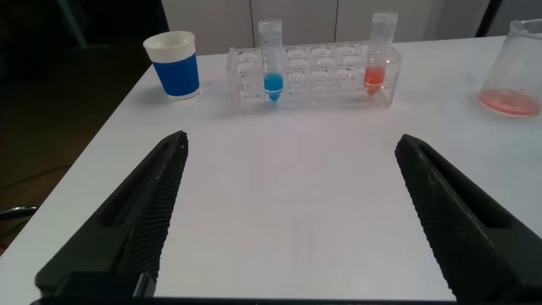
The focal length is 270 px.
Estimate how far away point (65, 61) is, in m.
2.737
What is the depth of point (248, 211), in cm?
28.1
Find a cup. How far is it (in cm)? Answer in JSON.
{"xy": [168, 58], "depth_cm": 40.7}
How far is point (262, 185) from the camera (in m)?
0.308
